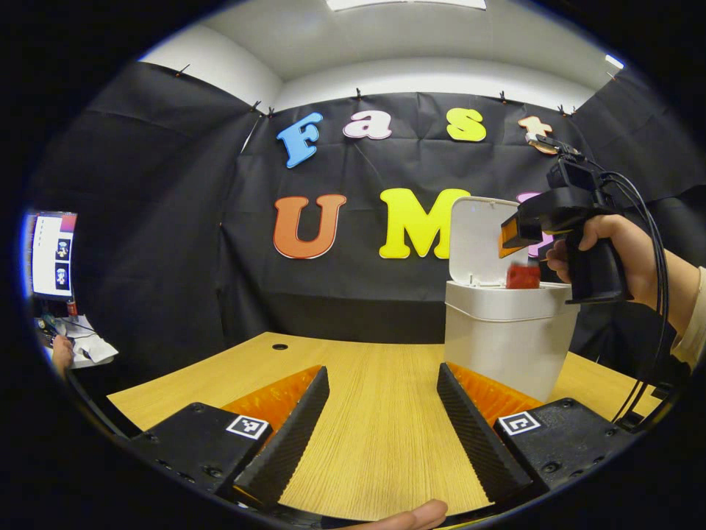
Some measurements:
camera-to-spot at (401, 206) distance - 77 cm
the table located at (371, 412) distance from lens - 34 cm
est. distance the spot at (193, 276) to the table located at (371, 412) - 79 cm
nearest pick (the spot at (486, 302), the spot at (375, 292)) - the spot at (486, 302)
the spot at (412, 338) distance to camera - 71 cm
